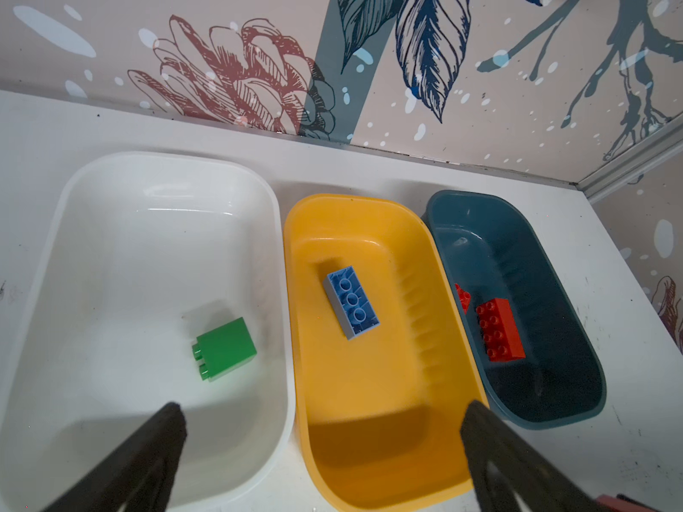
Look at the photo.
Q1. To find the blue studded plastic brick @ column 353, row 308 in the image after spotting the green brick @ column 225, row 350, should I look right or left? Answer in JSON.
A1. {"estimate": "right"}

Q2. Suppose a gust pushed the blue studded plastic brick @ column 353, row 308 leftward in the camera's view. Would that bring it nearer to the green brick @ column 225, row 350 side to side? Answer in JSON.
A2. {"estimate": "yes"}

